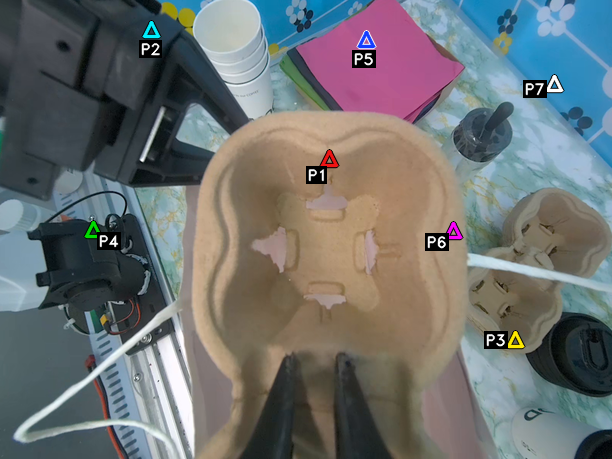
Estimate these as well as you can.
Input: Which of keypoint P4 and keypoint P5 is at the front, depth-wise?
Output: keypoint P4
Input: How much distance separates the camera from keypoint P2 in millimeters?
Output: 97
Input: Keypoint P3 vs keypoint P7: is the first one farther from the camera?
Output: no
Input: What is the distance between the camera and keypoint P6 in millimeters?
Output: 92
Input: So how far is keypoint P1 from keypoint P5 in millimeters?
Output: 442
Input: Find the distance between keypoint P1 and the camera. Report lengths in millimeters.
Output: 105
